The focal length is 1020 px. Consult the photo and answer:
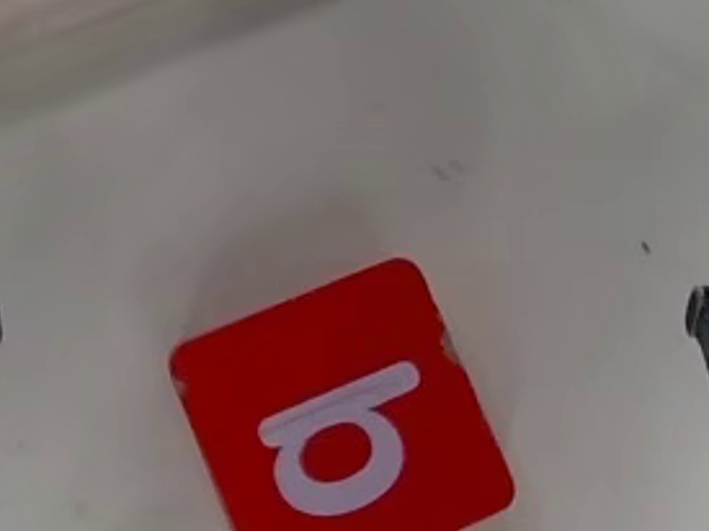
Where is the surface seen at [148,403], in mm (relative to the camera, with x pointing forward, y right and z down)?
(114, -23, 16)

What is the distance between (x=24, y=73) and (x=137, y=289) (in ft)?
0.10

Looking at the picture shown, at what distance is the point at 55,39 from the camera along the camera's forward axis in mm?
126

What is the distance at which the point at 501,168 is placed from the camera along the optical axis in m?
0.13

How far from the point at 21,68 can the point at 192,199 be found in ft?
0.09

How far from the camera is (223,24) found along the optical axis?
0.13 meters

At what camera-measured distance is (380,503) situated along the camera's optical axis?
11.1cm

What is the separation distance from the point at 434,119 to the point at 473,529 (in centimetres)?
5.1

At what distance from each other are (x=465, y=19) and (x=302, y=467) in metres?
0.06

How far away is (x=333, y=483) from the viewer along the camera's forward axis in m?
0.11

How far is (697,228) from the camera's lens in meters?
0.13

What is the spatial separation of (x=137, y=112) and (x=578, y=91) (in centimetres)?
5.7

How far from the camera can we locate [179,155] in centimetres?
12.5

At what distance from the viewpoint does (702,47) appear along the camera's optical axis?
13.9 centimetres

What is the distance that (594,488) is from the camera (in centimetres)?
11.8

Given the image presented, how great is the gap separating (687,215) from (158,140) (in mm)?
68

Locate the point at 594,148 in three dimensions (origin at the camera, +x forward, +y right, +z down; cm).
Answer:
(13.3, 3.1, -1.5)

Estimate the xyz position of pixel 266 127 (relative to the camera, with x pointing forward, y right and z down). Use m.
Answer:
(0.127, -0.011, -0.017)
